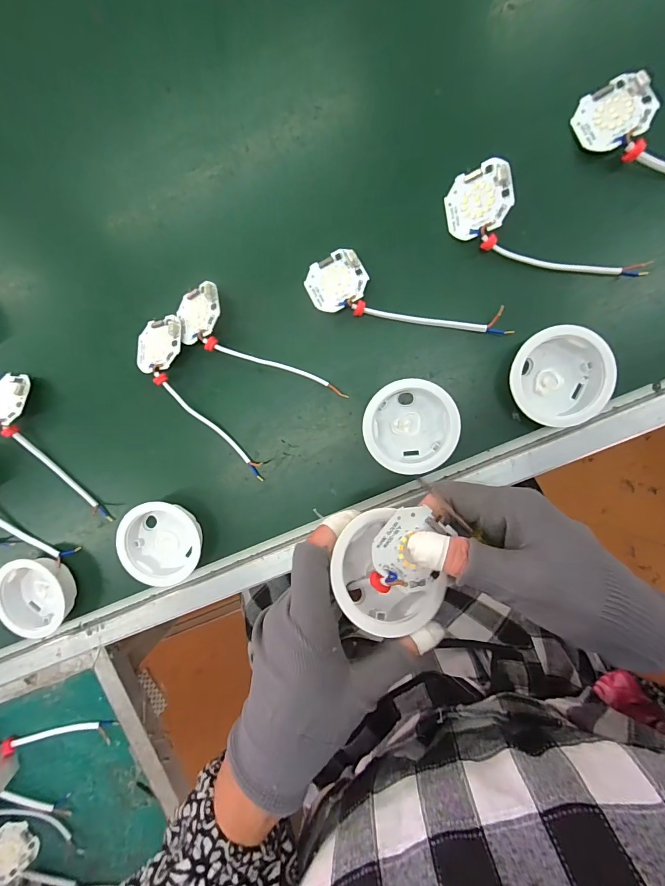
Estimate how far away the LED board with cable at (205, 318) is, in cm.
31.6
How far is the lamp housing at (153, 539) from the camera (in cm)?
33.7
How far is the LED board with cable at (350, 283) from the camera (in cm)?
30.5
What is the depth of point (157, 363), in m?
0.317
